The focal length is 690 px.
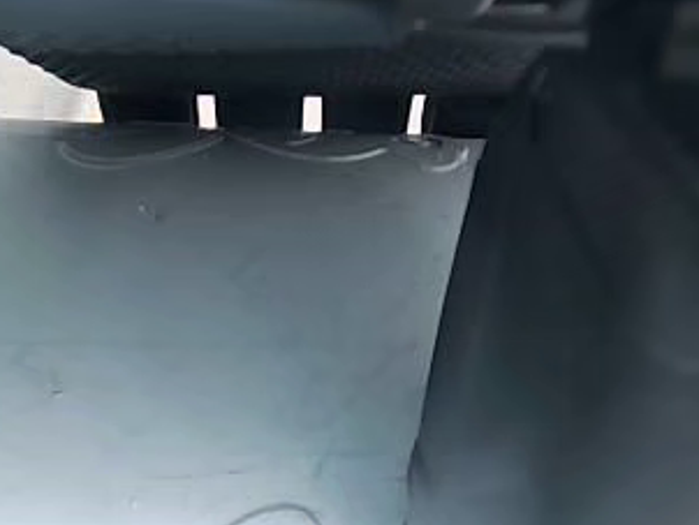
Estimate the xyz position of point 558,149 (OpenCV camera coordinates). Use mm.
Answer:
(15, -8, 53)

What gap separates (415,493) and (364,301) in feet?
0.07

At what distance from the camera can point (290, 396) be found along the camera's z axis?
7.6 centimetres

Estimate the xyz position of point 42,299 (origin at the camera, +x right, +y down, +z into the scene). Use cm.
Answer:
(-3.5, 0.4, 7.6)

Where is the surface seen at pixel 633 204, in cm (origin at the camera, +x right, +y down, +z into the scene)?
(1.8, -0.4, 4.7)

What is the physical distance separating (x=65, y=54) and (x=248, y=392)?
1.70 inches

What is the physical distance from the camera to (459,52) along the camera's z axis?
7.3 centimetres

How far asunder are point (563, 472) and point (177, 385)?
42 millimetres

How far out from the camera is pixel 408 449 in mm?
77

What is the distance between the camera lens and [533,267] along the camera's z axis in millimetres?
55

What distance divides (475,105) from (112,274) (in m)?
0.05

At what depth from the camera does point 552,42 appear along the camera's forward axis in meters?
0.07

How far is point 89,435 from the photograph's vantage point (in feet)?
0.25

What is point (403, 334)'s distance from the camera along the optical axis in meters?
0.08

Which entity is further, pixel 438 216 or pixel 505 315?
pixel 438 216

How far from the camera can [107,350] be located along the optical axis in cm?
7.5

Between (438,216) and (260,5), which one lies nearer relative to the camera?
(260,5)

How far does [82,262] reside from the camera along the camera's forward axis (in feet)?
0.25

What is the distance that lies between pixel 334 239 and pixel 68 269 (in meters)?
0.03

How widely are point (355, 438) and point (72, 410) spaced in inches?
1.26
